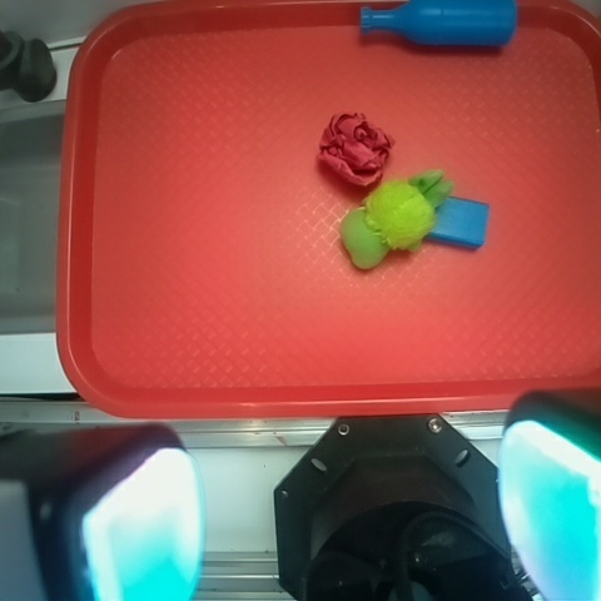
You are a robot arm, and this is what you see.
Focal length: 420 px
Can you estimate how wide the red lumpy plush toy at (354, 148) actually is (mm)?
47 millimeters

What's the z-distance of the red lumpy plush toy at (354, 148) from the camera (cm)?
26.0 centimeters

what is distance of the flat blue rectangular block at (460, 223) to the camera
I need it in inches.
11.1 inches

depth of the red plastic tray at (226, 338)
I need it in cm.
28.8 centimeters

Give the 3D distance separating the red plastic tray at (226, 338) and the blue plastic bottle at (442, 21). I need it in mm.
272 millimeters

